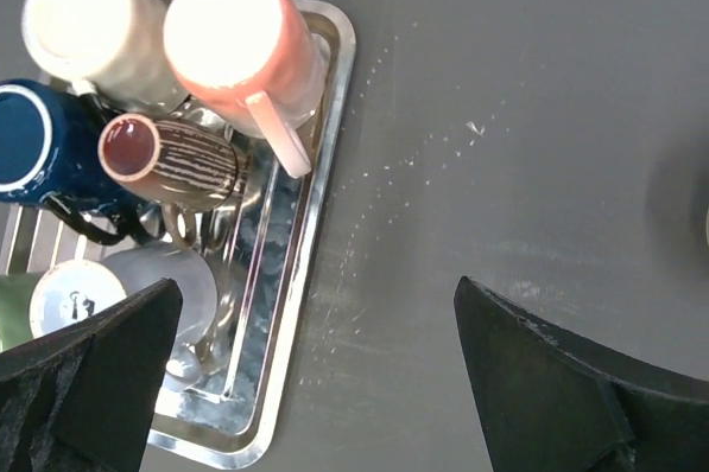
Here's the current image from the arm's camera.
Which way should the white mug seen at (93, 21) slide to get farther from the centre of the photo, left or right?
left

With x increasing to the right across the image, is the x-coordinate of the white mug seen at (93, 21) greater than that of the pink mug seen at (242, 51)?
no

Measuring the gap starting at the gripper and ending at the pink mug seen at (242, 51), which direction would the ruler point, from the camera's view, right or left?
left

